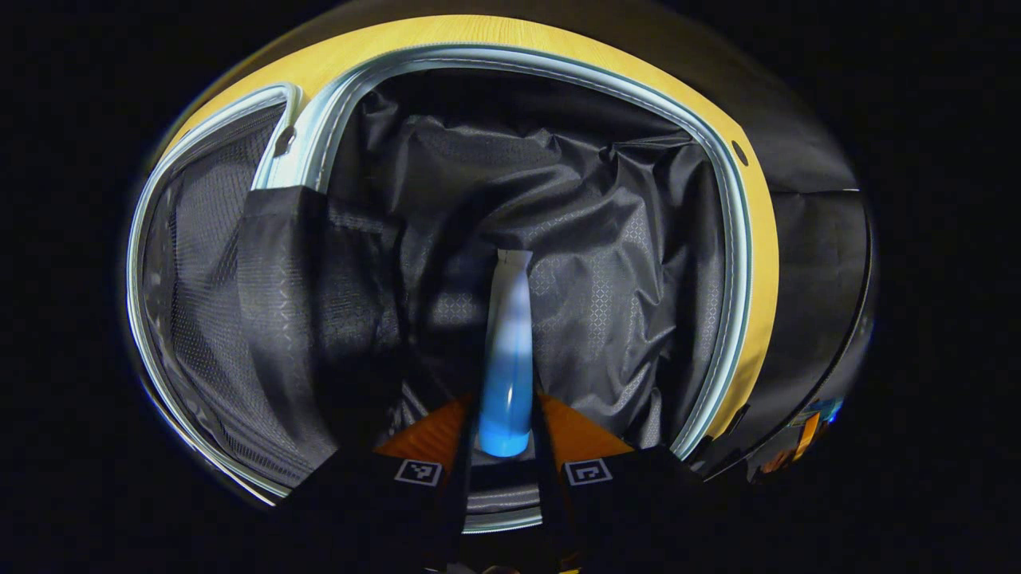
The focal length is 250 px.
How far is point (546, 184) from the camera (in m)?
0.137
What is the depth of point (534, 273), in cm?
14.0
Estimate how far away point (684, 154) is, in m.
0.116
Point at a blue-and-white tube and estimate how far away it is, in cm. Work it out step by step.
Pixel: (508, 359)
Edge pixels: (486, 352), (533, 355)
Size in the image = √((533 - 486)² + (355 - 352)²) = 47 px
Physical size ≈ 2.3 cm
Depth = focal length · physical size / size in the image = 250 · 2.3 / 47 = 12.2 cm
